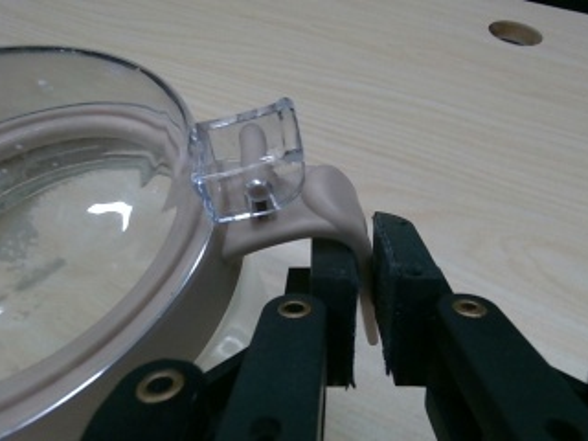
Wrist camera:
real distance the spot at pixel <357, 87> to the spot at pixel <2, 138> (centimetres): 21.9
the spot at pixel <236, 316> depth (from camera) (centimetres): 18.1
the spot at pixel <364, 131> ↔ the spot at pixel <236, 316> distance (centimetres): 15.1
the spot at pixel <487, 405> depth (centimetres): 5.0
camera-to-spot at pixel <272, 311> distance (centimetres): 7.1
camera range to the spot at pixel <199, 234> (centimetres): 9.9
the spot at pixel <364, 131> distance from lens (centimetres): 26.4
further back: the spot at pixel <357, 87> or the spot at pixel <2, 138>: spot at pixel <357, 87>
